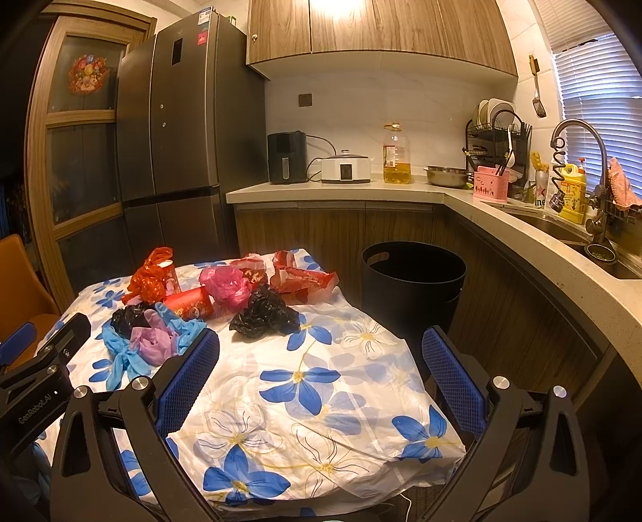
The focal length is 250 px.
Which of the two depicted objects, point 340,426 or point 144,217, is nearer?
point 340,426

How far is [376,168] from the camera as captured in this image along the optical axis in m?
1.426

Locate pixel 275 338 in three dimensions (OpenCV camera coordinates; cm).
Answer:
(-7.1, 12.2, 38.2)

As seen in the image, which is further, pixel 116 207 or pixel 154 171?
pixel 116 207

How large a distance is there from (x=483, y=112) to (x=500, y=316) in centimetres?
111.6

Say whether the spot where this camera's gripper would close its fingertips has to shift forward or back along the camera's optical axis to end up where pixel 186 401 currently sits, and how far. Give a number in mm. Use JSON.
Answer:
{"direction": "back", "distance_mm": 55}

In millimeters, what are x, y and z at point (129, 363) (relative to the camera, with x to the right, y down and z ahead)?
(-295, 157, 276)

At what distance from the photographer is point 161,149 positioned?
91.0cm

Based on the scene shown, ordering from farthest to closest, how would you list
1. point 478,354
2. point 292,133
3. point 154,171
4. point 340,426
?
point 292,133 → point 154,171 → point 478,354 → point 340,426

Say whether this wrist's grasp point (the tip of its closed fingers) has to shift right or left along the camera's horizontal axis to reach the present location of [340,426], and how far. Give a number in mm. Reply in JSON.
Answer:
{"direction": "right", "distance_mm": 24}

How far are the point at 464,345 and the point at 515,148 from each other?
1027 mm

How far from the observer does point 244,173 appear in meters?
1.235

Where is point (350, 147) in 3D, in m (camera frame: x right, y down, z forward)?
(0.189, -0.712, 1.409)

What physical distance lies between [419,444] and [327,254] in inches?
37.08

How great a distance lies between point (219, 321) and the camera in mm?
411

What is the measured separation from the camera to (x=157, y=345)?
300mm

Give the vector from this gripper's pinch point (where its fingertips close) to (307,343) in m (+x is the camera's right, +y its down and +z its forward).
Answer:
(-0.020, 0.090, 0.244)

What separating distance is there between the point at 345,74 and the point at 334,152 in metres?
0.545

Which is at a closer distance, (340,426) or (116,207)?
(340,426)

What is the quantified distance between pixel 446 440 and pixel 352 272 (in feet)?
3.059

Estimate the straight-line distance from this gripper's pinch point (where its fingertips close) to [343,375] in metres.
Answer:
0.223

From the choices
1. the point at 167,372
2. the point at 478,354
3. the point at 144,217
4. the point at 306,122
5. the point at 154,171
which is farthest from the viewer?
the point at 306,122

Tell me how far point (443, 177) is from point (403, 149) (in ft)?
0.869

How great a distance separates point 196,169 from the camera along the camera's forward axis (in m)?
0.929

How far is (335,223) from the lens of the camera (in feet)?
3.485

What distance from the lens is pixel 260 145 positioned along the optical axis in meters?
1.392

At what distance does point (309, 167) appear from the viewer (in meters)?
1.417
